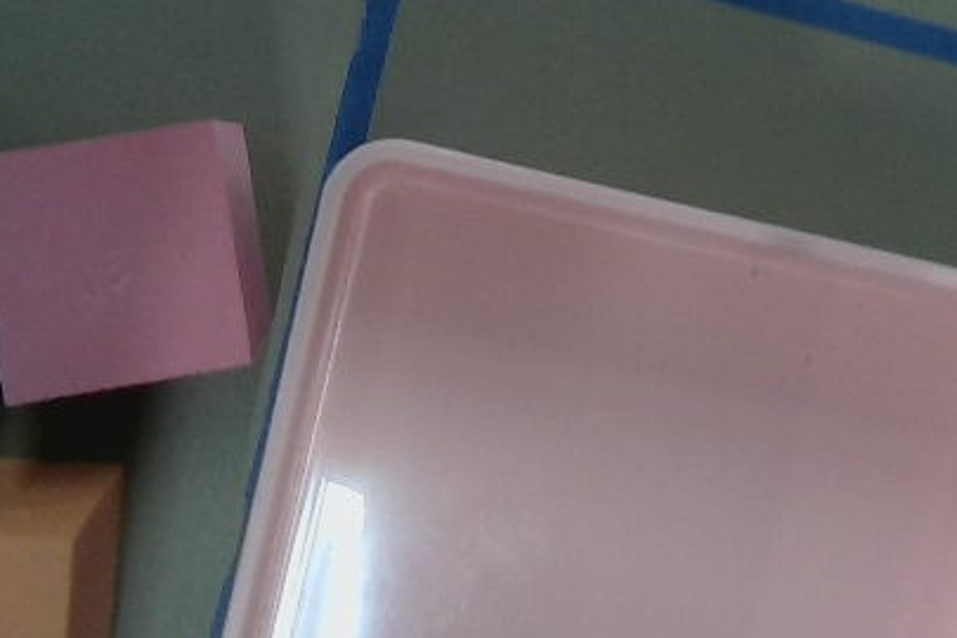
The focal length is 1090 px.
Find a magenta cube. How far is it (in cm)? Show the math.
Pixel: (119, 242)
Opposite edges: (102, 138), (143, 380)
Span in the image = sqrt((143 - 102)^2 + (380 - 138)^2) = 245 px
Real span ≈ 5.9 cm
Distance = focal length * real span / span in the image = 1090 * 5.9 / 245 = 26.2 cm
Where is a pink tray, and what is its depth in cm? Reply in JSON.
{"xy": [634, 478], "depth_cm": 33.2}
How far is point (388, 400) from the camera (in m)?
0.33
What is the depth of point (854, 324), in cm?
33.5
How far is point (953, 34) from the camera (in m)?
0.33
